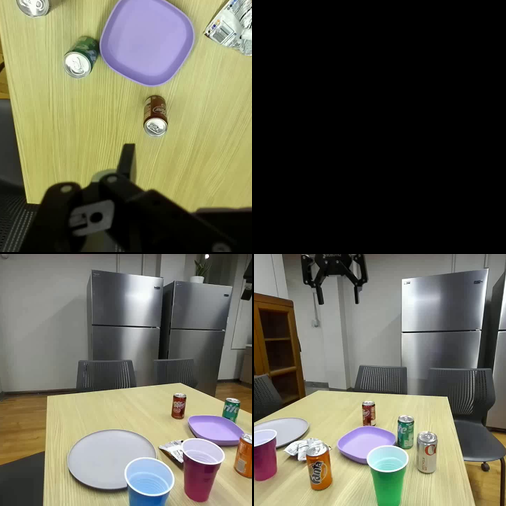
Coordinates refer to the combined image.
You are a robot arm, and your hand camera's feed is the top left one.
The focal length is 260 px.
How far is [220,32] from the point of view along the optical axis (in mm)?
537

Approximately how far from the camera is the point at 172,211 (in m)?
0.086

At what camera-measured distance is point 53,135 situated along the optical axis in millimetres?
758

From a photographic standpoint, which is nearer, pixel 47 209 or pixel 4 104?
pixel 47 209

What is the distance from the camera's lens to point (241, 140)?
2.311 feet

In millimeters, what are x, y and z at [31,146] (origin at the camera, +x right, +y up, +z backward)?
(-270, -58, -787)

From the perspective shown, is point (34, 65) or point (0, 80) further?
point (0, 80)

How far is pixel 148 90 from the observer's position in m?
0.647

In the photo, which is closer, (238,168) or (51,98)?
(51,98)

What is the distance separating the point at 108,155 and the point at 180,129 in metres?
0.230

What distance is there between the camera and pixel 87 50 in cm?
53.3

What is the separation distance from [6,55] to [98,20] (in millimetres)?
232

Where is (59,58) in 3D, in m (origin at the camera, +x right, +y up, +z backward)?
(-0.150, 0.157, -0.621)

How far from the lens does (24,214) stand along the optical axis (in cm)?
122.4

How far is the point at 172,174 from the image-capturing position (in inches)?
31.73

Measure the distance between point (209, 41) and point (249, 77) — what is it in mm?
139

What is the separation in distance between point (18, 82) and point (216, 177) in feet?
2.034

